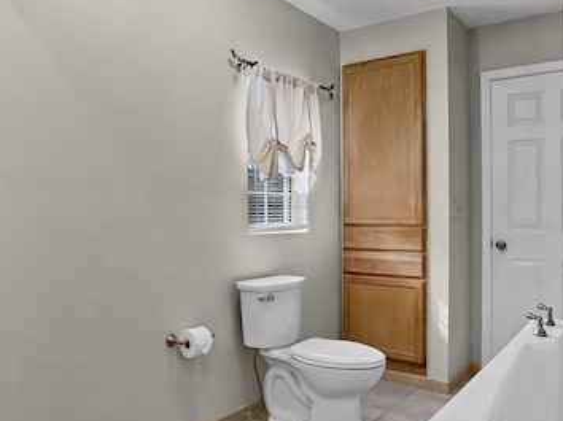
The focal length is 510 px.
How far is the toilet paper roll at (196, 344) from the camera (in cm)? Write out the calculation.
Edge pixels: (179, 339), (213, 339)
Actual span ≈ 16.2 cm
Apparent span = 213 − 179 = 34 px
Depth = focal length × actual span / apparent span = 510 × 16.2 / 34 = 243.0 cm
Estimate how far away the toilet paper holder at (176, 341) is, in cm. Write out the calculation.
Edge pixels: (165, 340), (213, 339)
Actual span ≈ 22.9 cm
Apparent span = √((213 − 165)² + (340 − 339)²) = 48 px
Depth = focal length × actual span / apparent span = 510 × 22.9 / 48 = 243.3 cm
